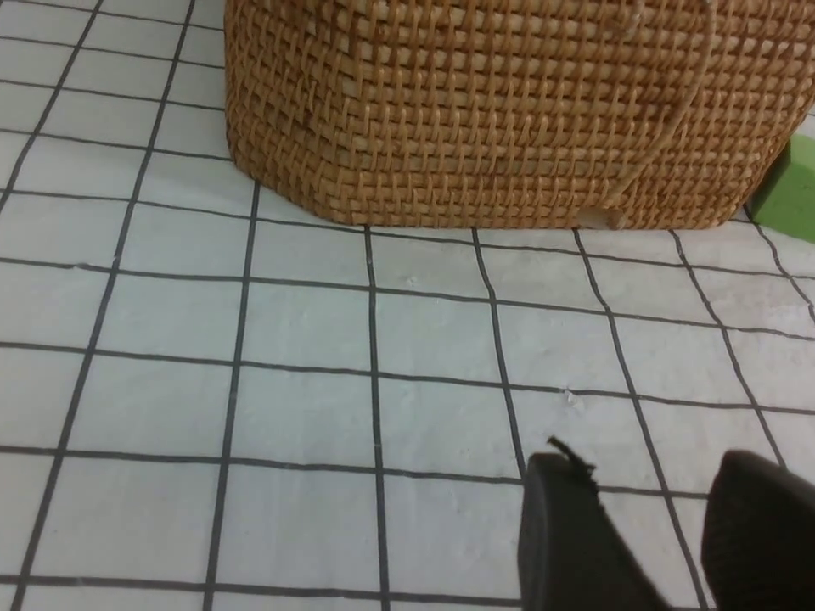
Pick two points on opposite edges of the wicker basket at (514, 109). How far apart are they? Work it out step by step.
Physical size ≈ 25.4 cm
Edge pixels: (225, 114), (805, 114)
Size in the image = 805 - 225 = 580 px
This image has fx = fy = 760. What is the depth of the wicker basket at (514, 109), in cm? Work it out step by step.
Distance from the camera = focal length * physical size / size in the image = 760 * 25.4 / 580 = 33.3 cm
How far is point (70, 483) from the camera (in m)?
0.23
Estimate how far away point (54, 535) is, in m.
0.21
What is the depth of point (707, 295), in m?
0.34
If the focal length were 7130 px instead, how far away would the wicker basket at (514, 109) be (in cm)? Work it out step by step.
Distance from the camera = focal length * physical size / size in the image = 7130 * 25.4 / 580 = 312.2 cm
